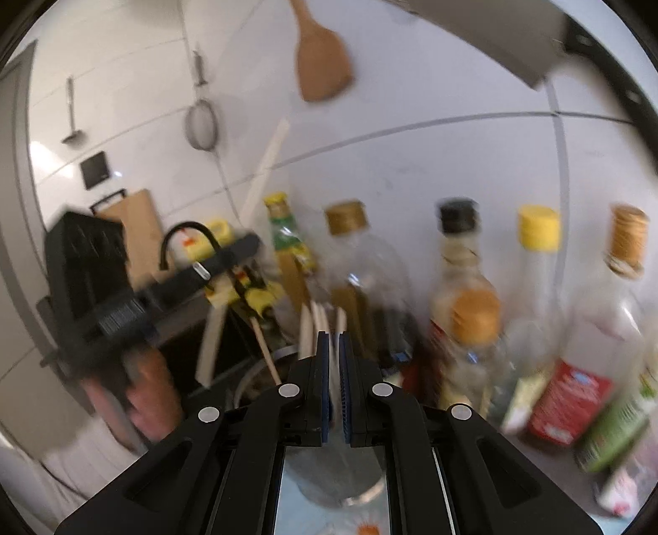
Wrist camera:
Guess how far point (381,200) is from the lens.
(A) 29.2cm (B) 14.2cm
(A)
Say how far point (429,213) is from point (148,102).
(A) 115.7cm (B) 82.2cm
(B)
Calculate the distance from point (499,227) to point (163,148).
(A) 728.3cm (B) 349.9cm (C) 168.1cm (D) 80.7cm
(D)
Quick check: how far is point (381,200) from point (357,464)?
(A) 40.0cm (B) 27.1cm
(B)
